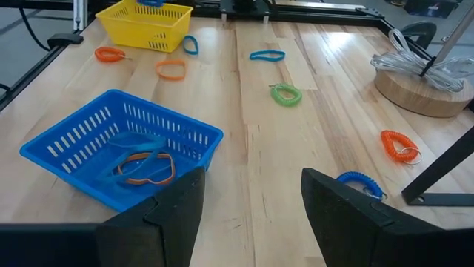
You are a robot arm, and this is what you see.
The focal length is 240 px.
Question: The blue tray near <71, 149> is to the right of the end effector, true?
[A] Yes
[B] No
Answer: B

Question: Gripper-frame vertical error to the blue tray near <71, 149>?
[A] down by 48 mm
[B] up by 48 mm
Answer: A

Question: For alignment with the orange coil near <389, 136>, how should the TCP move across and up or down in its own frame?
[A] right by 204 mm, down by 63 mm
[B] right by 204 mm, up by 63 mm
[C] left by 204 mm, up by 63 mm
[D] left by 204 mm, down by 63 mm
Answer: A

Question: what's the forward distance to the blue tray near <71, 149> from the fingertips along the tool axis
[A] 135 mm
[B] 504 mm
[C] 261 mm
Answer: A

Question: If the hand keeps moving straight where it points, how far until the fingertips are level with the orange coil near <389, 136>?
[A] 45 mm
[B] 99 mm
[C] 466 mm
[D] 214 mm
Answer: D

